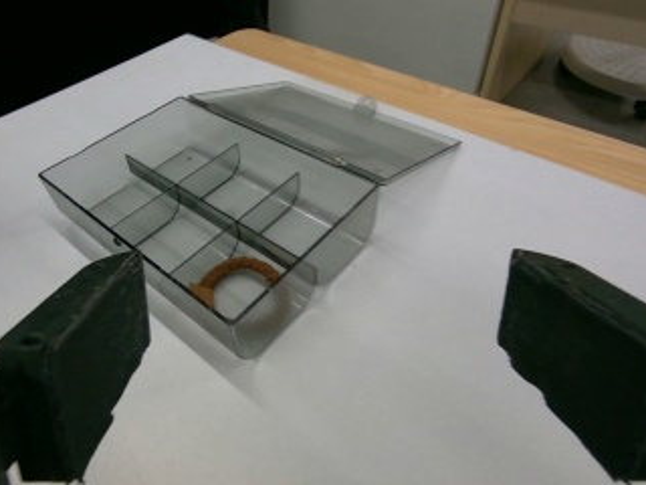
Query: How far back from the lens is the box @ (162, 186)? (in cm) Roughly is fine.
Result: 31 cm.
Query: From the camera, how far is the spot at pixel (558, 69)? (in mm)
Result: 1731 mm.
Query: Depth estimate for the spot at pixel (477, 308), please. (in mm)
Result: 249 mm.
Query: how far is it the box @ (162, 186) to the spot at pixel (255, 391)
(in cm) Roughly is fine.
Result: 17 cm.
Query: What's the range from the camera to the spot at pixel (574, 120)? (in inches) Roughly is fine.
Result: 58 in.
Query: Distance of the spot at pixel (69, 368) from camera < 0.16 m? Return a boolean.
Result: True
